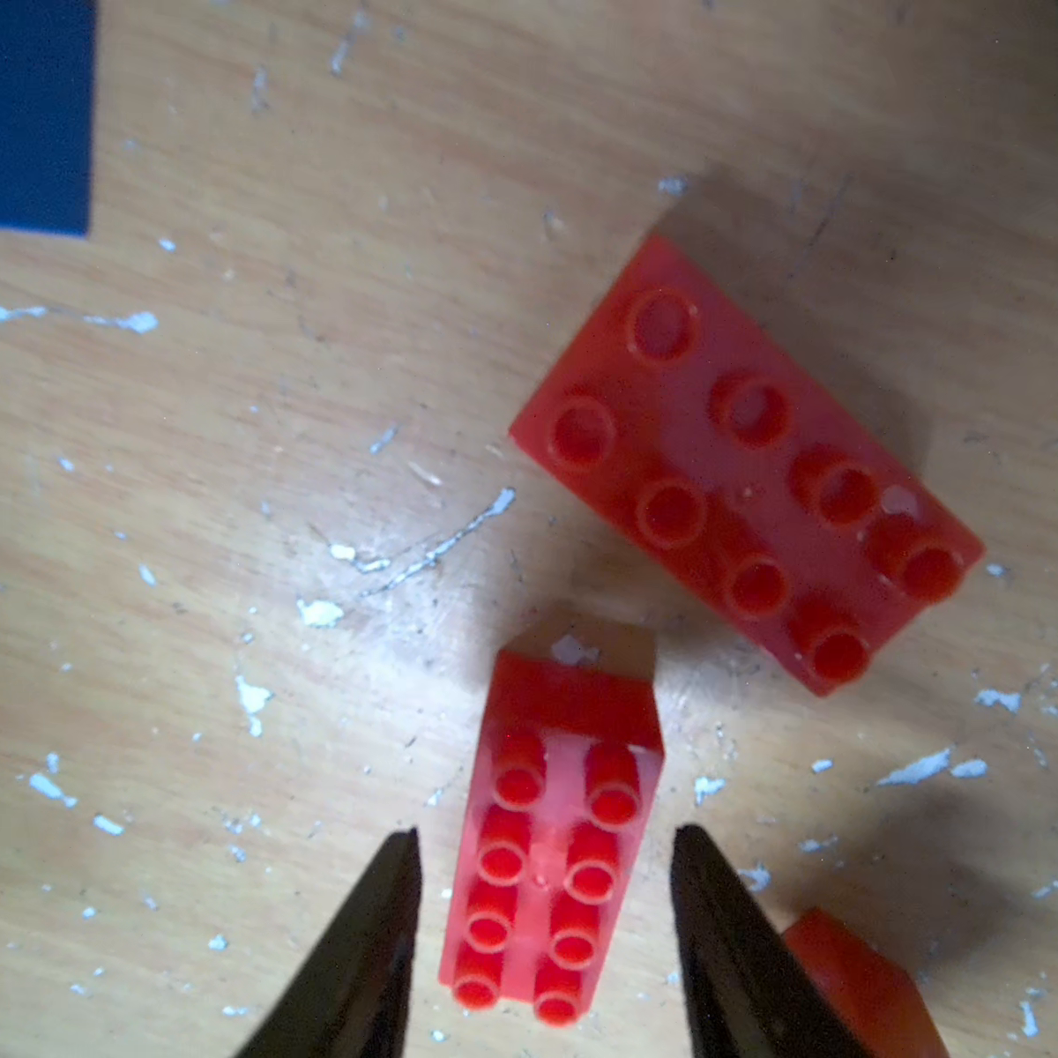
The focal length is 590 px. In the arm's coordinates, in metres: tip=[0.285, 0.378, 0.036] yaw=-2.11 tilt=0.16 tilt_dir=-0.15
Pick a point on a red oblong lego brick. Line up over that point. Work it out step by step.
Red oblong lego brick: pixel (553, 853)
Going straight down, the gripper lands at: (536, 822)
Gap right in the picture ≈ 0.002 m
Gap up in the picture ≈ -0.008 m
Picture right, in the arm's axes = (cos(yaw), sin(yaw)) = (cos(-2.11), sin(-2.11)) = (-0.513, -0.858)
Picture up, in the arm's axes = (-sin(yaw), cos(yaw)) = (0.858, -0.513)
Move = gap right × picture right + gap up × picture up = 0.002 × (-0.513, -0.858) + (-0.008) × (0.858, -0.513) = (-0.008, 0.002) m
Target = tip + move = (0.285, 0.378) + (-0.008, 0.002) = (0.277, 0.380) m
Length of the move = √((-0.008)² + 0.002²) = 0.008 m
Lined up to begin with (within 0.02 m)? 0.008 < 0.02, so yes
